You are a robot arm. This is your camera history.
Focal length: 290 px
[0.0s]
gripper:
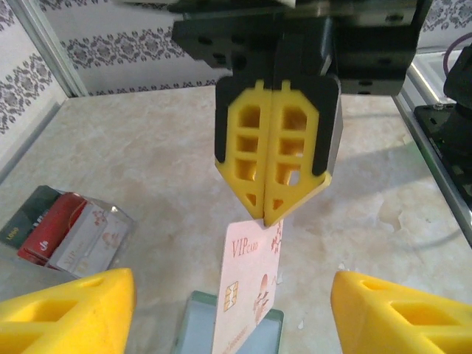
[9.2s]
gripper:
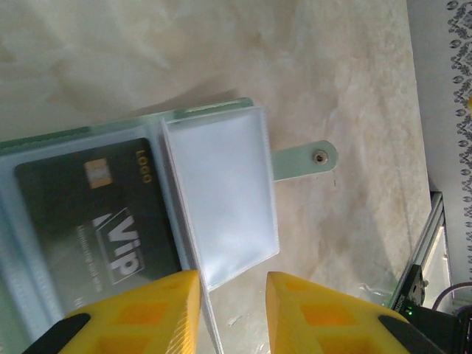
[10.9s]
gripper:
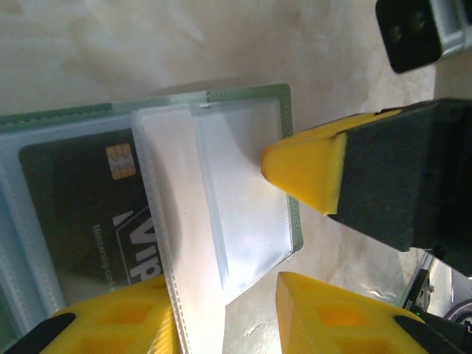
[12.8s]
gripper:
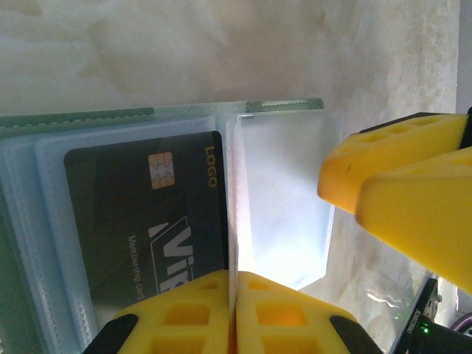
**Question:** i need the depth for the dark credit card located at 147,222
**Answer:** ~91 millimeters

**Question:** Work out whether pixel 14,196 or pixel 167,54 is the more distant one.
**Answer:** pixel 167,54

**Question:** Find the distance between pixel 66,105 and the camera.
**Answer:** ~85 millimeters

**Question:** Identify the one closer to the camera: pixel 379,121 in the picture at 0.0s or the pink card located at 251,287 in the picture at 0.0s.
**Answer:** the pink card located at 251,287 in the picture at 0.0s

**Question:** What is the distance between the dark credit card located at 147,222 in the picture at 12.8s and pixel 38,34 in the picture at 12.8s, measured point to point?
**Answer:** ~61 millimeters

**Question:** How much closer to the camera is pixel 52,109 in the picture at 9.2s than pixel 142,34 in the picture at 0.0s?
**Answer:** 526 millimeters

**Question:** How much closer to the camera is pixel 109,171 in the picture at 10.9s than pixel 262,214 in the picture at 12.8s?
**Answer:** 38 millimeters

